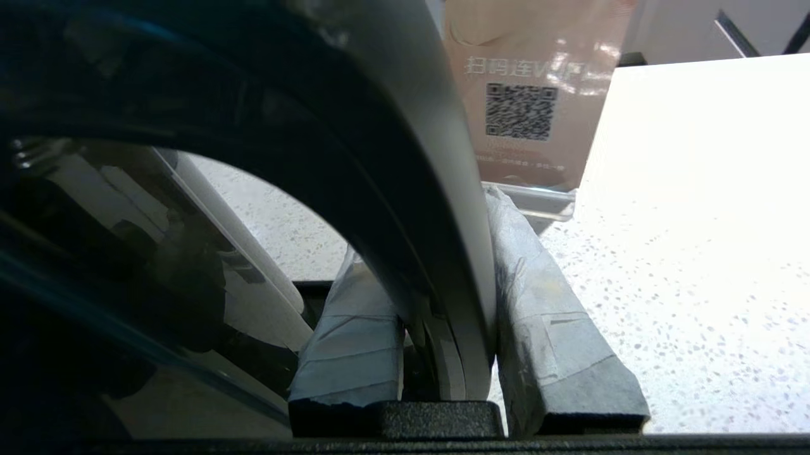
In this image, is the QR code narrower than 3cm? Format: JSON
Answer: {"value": false}
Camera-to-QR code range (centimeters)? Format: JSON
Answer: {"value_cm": 26.7}
